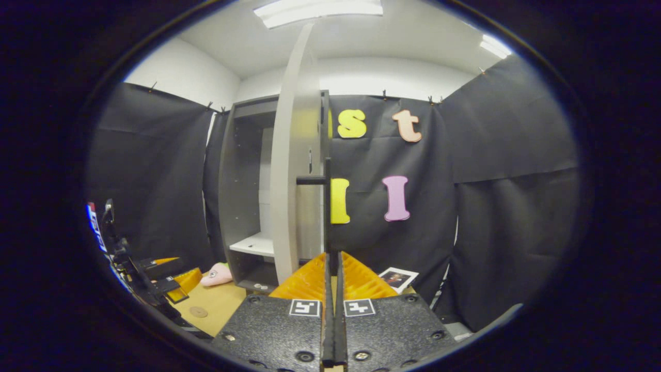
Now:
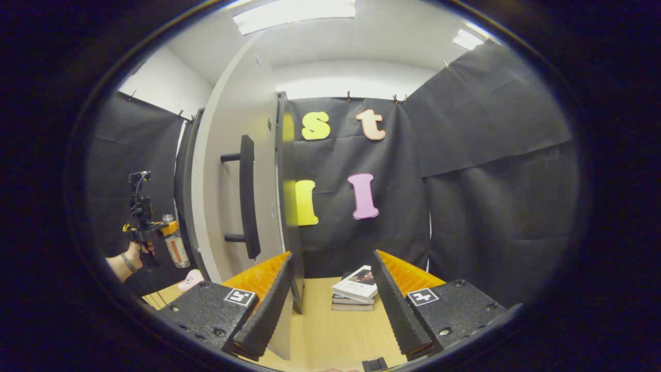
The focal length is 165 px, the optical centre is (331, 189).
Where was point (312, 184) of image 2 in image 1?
[346, 183]
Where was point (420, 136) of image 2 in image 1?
[455, 141]
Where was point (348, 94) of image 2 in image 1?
[384, 93]
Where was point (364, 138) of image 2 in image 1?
[400, 139]
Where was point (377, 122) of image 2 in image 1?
[413, 123]
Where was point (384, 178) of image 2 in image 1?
[418, 181]
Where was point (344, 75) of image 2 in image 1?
[378, 73]
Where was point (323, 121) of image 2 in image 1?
[359, 119]
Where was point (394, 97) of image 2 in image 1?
[430, 98]
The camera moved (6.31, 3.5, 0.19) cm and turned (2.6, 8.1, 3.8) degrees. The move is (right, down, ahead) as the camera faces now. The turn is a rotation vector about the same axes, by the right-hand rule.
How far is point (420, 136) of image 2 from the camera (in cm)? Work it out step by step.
In image 1: (455, 141)
Lens distortion: too large to triangulate
Depth ≈ 85.3 cm
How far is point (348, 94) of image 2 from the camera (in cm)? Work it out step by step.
In image 1: (384, 93)
Lens distortion: too large to triangulate
Depth ≈ 103.7 cm
